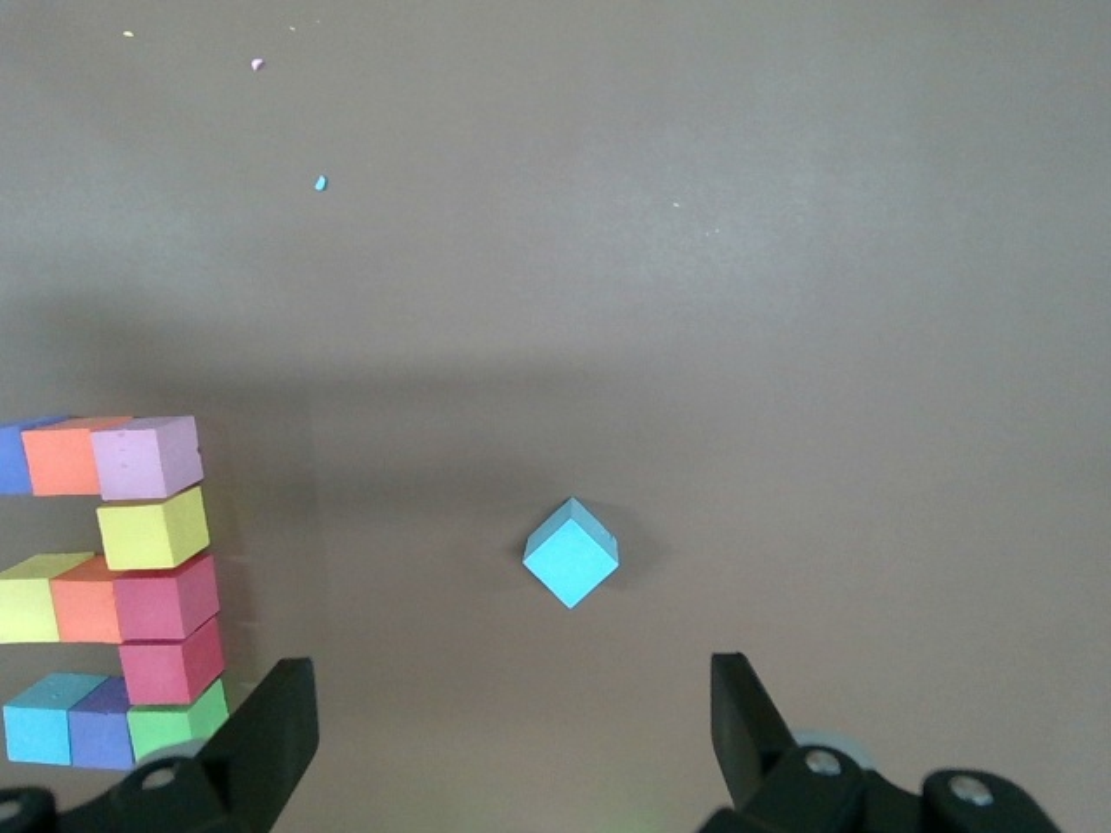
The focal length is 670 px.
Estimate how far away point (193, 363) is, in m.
0.618
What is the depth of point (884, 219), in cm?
55.9
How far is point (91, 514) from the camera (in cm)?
65.3
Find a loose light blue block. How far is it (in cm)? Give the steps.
Location: (571, 552)
Edge pixels: (542, 583), (602, 523)
Size in the image = sqrt((602 - 542)^2 + (583 - 523)^2) = 85 px
True size ≈ 7.5 cm
Depth = focal length * true size / size in the image = 670 * 7.5 / 85 = 59.1 cm
